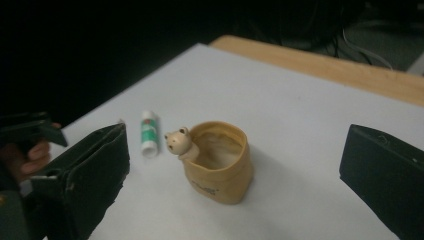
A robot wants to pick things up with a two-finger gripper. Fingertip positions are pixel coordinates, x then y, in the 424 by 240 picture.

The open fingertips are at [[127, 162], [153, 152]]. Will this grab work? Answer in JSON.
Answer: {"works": false, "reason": "finger_hits_object"}

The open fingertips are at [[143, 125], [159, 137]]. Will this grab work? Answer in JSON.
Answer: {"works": false, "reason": "too_narrow"}

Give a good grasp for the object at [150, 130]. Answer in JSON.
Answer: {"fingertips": [[139, 138], [163, 130]]}

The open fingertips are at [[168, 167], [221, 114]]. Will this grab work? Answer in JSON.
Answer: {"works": true}

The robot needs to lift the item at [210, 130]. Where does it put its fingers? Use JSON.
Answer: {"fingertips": [[170, 161], [246, 129]]}

